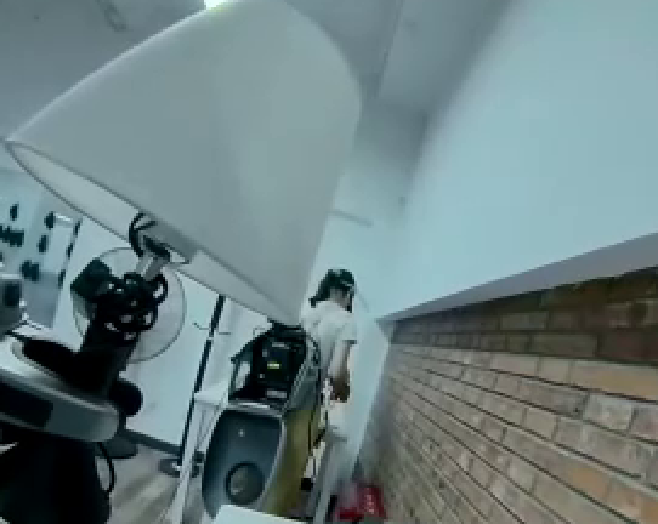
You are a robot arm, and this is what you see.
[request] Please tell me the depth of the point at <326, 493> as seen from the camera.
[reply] 188.3 centimeters
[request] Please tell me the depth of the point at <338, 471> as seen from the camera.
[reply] 208.2 centimeters
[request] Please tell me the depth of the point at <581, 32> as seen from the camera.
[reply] 68.3 centimeters
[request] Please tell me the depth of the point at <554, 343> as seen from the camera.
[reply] 68.8 centimeters
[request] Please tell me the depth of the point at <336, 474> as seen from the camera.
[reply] 205.5 centimeters
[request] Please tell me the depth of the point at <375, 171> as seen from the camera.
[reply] 274.6 centimeters
